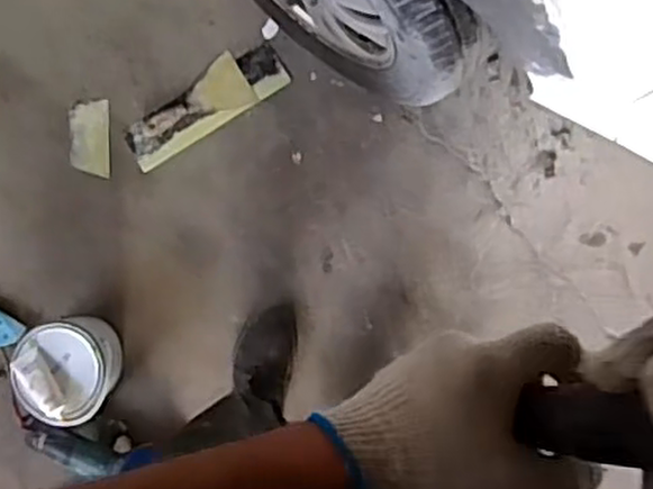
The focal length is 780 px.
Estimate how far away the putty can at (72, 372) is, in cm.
128.7
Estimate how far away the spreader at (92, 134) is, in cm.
140.9
